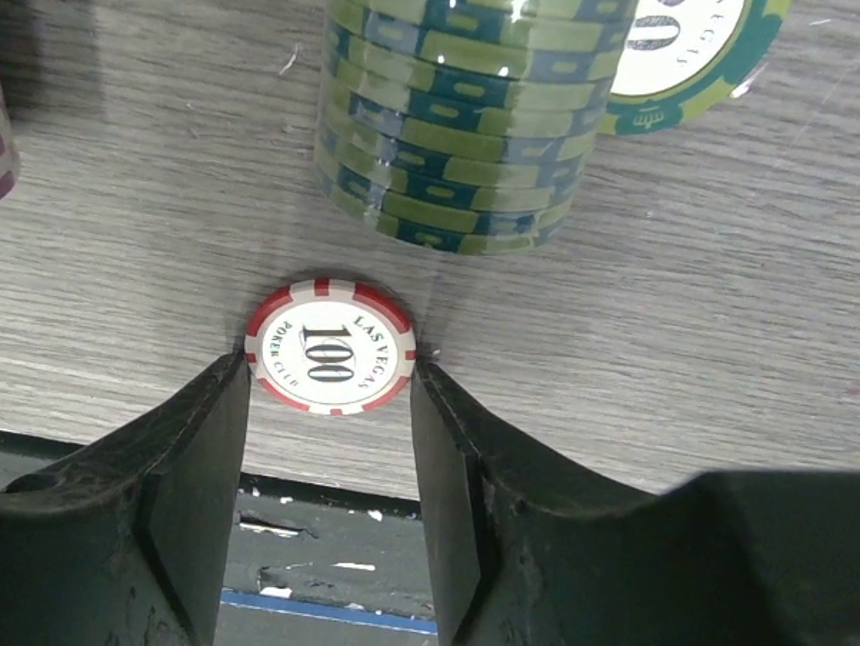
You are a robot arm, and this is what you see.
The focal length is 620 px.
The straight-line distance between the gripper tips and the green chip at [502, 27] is four inches.
